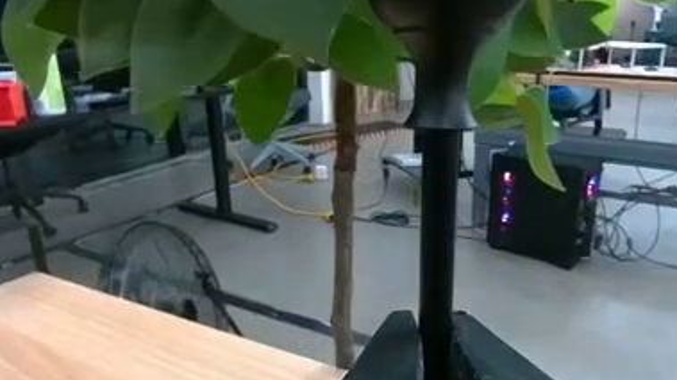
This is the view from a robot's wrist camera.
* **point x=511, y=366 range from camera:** 0.08 m.
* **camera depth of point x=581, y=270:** 2.57 m.
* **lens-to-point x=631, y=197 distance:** 2.70 m.
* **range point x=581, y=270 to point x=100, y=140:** 3.52 m.
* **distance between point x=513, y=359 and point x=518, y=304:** 2.36 m.
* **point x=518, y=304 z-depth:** 2.29 m.
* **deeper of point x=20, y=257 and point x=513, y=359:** Point x=20, y=257.
